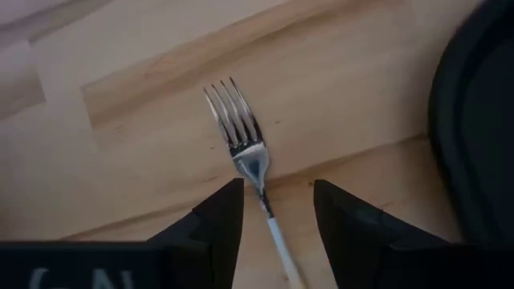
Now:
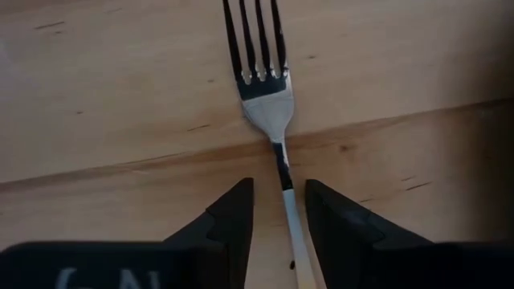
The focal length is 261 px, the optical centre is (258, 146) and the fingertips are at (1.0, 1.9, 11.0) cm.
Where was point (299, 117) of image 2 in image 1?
[276, 165]
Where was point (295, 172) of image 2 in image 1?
[276, 206]
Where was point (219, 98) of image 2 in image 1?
[219, 159]
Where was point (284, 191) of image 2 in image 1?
[269, 220]
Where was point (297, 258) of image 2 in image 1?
[288, 272]
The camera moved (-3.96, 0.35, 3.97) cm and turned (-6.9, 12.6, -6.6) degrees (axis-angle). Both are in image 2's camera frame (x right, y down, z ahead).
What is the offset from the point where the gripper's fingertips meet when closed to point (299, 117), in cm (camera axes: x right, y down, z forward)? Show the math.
Same point in image 1: (276, 165)
Lens distortion: small
Without the rotation = (276, 165) rotated by (6.9, -12.6, 6.6) degrees = (218, 132)
Parallax in x = 218 − 299 = -81 px
Pixels from centre = 218 − 258 = -40 px
Depth = (focal length × move right − pixels from centre × move ahead) ÷ parallax = (261 × (-3.96) − (-40) × 3.97) ÷ (-81) = (-1033.56 − (-158.8)) ÷ (-81) = -874.76 ÷ (-81) = 10.8 cm
Right of the camera = (x − centre x) × depth ÷ focal length = (299 − 258) × 10.8 ÷ 261 = 1.7 cm
Down from the camera = (y − centre y) × depth ÷ focal length = (117 − 146) × 10.8 ÷ 261 = -1.2 cm
From the fingertips = (right, down, depth) − fingertips = (1.7, -1.2, 10.8) − (1.0, 1.9, 11.0) = (0.7, -3.1, -0.2) cm
Between the fingers? no
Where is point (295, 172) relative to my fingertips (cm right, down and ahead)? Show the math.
Same point in image 1: (276, 206)
Lens distortion: small
Without the rotation = (276, 206) rotated by (6.9, -12.6, 6.6) degrees = (213, 172)
Parallax in x = 213 − 295 = -82 px
Pixels from centre = 213 − 258 = -45 px
Depth = (focal length × move right − pixels from centre × move ahead) ÷ parallax = (261 × (-3.96) − (-45) × 3.97) ÷ (-82) = (-1033.56 − (-178.65)) ÷ (-82) = -854.91 ÷ (-82) = 10.4 cm
Right of the camera = (x − centre x) × depth ÷ focal length = (295 − 258) × 10.4 ÷ 261 = 1.5 cm
Down from the camera = (y − centre y) × depth ÷ focal length = (172 − 146) × 10.4 ÷ 261 = 1.0 cm
From the fingertips = (right, down, depth) − fingertips = (1.5, 1.0, 10.4) − (1.0, 1.9, 11.0) = (0.5, -0.9, -0.6) cm
Between the fingers? maybe
